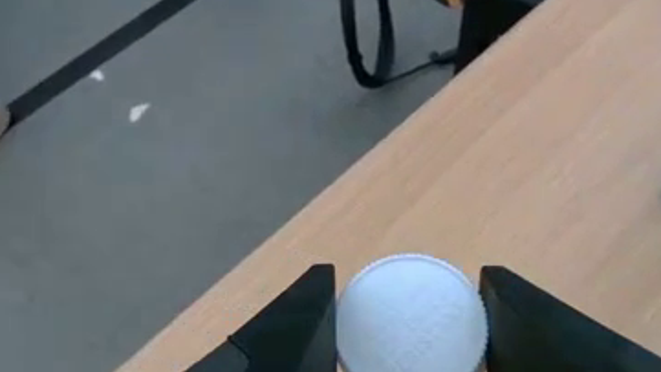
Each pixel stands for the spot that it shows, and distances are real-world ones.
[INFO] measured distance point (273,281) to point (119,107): 4.6 feet
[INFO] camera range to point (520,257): 0.5 feet
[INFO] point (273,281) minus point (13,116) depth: -4.3 feet
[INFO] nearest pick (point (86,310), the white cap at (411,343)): the white cap at (411,343)
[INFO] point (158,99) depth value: 4.8 feet
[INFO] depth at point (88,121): 4.8 feet
